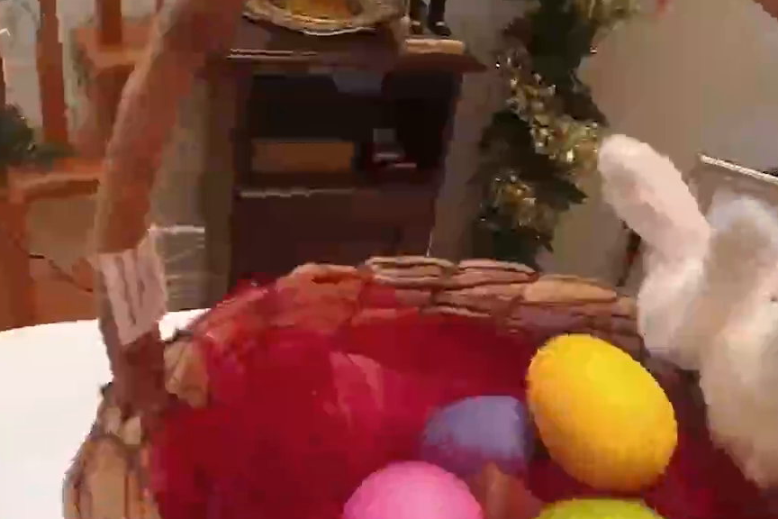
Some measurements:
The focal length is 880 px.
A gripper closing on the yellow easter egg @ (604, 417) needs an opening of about 2.1 inches.
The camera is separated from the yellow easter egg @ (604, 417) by 10.4 inches.
